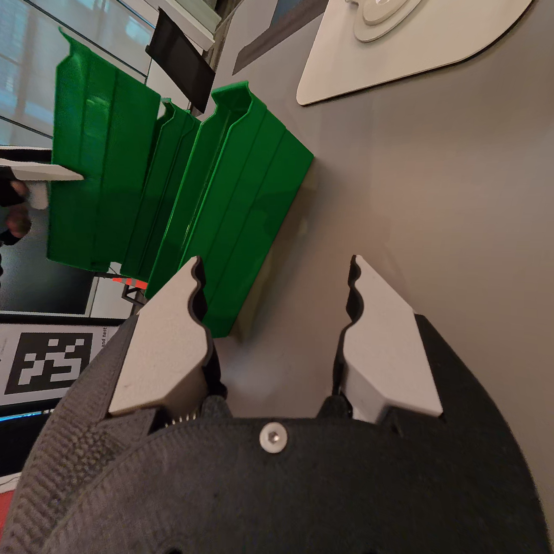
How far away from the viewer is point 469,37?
0.524ft

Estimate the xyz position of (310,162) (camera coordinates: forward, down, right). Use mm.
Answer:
(262, -129, 37)

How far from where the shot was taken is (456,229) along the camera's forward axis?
150 mm

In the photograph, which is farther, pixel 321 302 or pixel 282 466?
pixel 321 302

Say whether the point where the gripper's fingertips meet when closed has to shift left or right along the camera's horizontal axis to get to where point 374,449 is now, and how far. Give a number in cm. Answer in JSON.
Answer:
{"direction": "right", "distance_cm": 1.9}

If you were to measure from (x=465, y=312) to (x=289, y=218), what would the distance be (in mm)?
195

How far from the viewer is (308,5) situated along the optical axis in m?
0.33

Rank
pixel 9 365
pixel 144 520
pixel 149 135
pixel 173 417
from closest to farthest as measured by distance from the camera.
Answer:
pixel 144 520 < pixel 173 417 < pixel 149 135 < pixel 9 365

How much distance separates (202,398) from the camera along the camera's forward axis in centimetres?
7.2

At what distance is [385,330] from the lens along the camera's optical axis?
0.265ft

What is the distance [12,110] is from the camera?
3345mm

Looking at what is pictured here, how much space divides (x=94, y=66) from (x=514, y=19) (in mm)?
385

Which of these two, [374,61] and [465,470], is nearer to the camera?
[465,470]

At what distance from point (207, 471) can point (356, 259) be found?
0.11 metres

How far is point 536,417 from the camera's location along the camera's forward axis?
111 millimetres

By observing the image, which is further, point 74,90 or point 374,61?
point 74,90

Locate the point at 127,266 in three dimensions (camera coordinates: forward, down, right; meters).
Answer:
(0.413, -0.019, -0.265)

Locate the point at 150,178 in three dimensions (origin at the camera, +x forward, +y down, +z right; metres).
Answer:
(0.346, -0.147, -0.188)

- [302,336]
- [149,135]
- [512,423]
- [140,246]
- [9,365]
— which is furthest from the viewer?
[9,365]

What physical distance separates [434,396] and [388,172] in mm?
184

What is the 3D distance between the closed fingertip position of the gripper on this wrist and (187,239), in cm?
21.2

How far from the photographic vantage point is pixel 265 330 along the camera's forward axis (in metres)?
0.28

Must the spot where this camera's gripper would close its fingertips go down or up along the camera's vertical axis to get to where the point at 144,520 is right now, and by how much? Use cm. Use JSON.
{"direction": "down", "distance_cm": 5.6}

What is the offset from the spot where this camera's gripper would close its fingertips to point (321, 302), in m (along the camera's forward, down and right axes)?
(0.069, 0.040, 0.041)

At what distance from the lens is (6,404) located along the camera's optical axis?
1.767 feet

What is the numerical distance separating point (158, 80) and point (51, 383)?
5.21 m

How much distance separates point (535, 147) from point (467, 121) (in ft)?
0.15
